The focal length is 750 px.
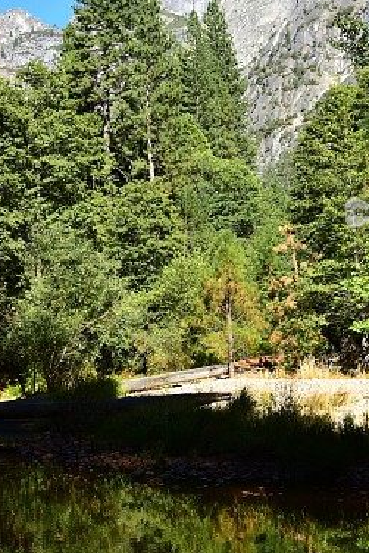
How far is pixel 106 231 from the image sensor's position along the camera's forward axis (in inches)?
1133

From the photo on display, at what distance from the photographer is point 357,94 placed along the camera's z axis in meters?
29.6

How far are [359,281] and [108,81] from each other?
20.2 m

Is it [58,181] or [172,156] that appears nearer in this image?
[58,181]

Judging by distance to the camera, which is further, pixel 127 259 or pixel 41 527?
pixel 127 259

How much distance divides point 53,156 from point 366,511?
21775 millimetres

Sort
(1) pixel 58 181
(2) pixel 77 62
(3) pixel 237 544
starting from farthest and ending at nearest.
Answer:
(2) pixel 77 62
(1) pixel 58 181
(3) pixel 237 544

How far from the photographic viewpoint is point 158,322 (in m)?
24.8

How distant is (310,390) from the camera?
1582 centimetres

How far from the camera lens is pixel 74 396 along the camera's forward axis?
49.7ft

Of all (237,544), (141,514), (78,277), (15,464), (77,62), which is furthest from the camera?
(77,62)

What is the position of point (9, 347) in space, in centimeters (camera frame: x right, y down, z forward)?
(-459, 185, 1999)

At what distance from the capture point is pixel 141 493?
29.7 feet

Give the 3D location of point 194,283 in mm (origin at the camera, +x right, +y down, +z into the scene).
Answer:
(325, 184, 23793)

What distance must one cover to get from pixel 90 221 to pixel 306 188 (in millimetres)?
9454

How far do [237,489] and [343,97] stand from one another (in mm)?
16330

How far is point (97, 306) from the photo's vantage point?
19341 mm

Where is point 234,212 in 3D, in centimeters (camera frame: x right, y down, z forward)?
(256, -330, 3839)

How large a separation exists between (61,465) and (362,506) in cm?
478

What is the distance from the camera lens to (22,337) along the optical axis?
60.4ft

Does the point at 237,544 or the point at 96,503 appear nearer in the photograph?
the point at 237,544

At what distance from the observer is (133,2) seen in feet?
123

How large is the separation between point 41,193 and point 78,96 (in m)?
9.56
